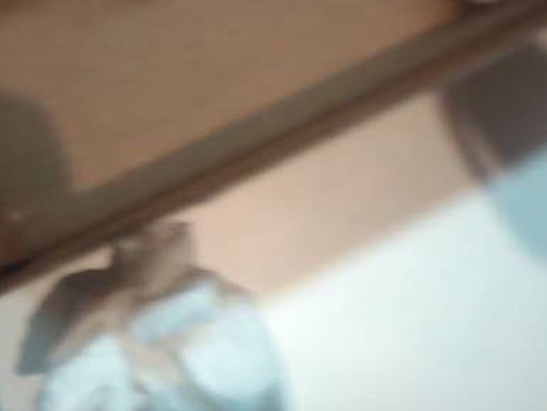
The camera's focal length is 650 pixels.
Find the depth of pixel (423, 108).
17 cm.

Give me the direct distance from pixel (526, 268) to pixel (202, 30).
approx 11 cm

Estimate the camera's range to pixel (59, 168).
15 cm, roughly.

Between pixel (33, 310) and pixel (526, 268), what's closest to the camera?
Pixel (33, 310).

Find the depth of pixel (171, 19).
That's 15 cm.

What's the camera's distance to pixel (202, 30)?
I'd say 16 cm.

